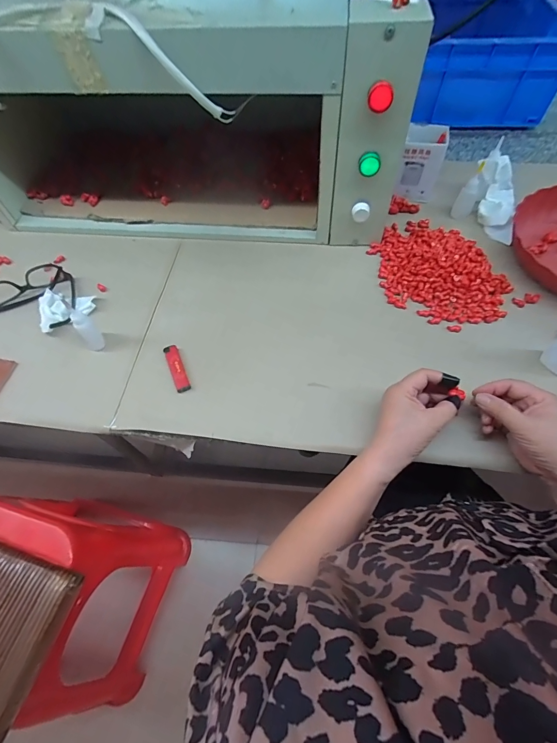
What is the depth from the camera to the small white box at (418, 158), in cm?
61.4
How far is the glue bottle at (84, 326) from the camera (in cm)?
47.5
